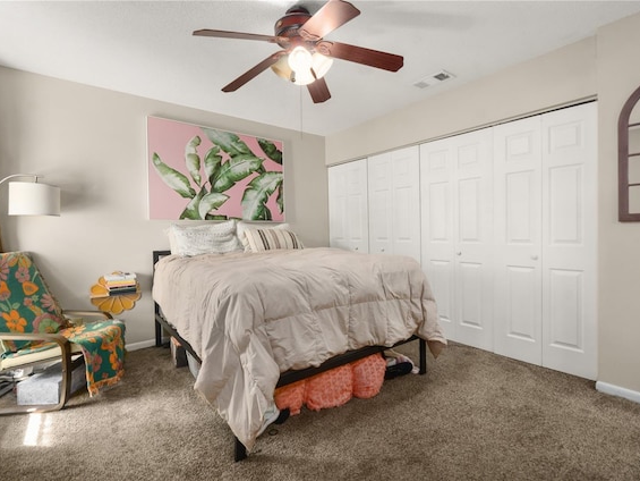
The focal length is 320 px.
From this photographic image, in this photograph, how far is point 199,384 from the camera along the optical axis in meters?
1.48

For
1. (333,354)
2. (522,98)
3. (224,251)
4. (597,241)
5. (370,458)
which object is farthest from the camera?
(224,251)

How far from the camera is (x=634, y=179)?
1960 millimetres

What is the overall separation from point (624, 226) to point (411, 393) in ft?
5.77

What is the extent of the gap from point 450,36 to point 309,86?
1069 mm

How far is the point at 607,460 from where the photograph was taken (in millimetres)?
1438

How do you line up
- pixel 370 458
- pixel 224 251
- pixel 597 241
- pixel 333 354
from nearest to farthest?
pixel 370 458
pixel 333 354
pixel 597 241
pixel 224 251

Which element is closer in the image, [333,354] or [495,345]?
[333,354]

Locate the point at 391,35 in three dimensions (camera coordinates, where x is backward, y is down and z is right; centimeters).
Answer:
(-222, -145, 51)

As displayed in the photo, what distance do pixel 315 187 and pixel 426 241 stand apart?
5.97 ft

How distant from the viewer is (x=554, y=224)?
95.0 inches

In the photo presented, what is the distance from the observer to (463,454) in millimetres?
1518

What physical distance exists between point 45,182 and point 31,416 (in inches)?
73.3

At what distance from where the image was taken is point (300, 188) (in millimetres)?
4344

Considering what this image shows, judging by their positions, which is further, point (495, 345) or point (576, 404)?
point (495, 345)

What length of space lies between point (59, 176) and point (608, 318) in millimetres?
4418

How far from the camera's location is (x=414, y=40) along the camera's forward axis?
2.26m

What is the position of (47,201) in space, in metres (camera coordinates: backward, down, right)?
(-2.45, -0.29, -2.05)

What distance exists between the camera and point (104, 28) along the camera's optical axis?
2.14 meters

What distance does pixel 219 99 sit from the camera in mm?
3274

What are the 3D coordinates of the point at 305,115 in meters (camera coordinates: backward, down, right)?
(-3.72, -1.47, -0.17)

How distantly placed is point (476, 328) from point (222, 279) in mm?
2439

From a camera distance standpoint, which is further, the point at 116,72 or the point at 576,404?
the point at 116,72
